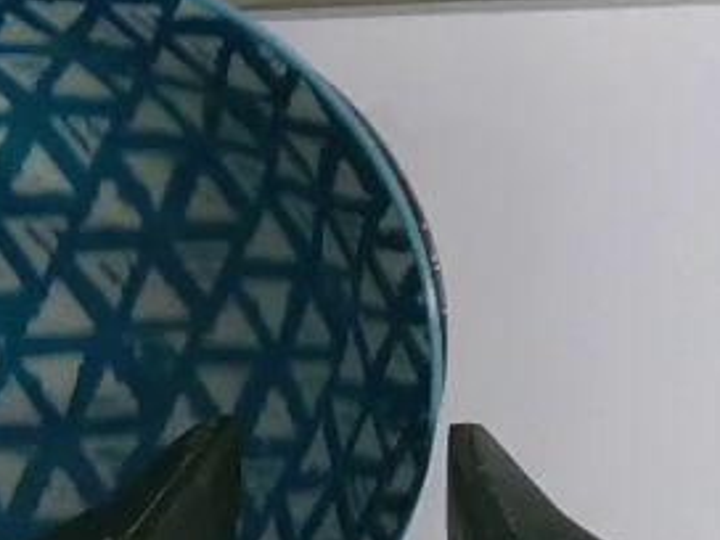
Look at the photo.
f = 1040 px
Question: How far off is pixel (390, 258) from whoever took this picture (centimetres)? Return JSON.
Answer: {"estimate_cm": 16.1}

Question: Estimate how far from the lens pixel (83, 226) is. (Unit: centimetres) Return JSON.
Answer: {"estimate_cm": 18.7}

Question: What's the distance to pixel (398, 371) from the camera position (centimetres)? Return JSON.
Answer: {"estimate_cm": 16.5}

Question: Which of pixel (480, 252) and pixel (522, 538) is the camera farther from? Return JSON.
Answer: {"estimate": "pixel (480, 252)"}

